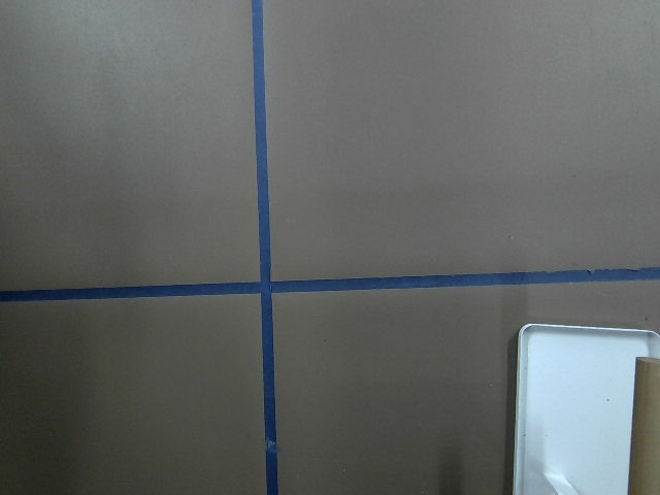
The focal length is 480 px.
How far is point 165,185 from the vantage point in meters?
0.435

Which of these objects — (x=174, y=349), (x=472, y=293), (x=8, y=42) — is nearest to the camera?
(x=472, y=293)

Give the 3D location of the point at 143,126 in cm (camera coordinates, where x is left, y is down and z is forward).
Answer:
(17.1, -11.4, 43.9)

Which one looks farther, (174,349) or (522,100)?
(174,349)

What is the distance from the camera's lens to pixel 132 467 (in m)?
0.428

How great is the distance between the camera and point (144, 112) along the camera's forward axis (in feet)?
1.443

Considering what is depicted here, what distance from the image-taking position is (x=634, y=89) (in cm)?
38.6

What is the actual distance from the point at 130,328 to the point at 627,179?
1.446 feet

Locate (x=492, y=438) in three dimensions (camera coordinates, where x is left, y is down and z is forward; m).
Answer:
(-0.131, 0.153, 0.389)

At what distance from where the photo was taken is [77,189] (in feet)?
1.461

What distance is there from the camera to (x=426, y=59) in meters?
0.409

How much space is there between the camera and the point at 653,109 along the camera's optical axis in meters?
0.384

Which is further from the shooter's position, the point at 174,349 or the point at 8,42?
the point at 8,42

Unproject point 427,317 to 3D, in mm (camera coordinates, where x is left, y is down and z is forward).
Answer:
(-81, 56, 400)

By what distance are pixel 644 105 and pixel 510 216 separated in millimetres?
137

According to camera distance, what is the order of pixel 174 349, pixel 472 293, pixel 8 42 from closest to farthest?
pixel 472 293 < pixel 174 349 < pixel 8 42

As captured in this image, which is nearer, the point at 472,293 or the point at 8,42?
the point at 472,293

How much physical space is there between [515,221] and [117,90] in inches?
14.74

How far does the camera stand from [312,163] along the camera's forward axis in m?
0.418

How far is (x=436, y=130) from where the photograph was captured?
1.330ft

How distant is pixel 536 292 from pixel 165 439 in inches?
13.50
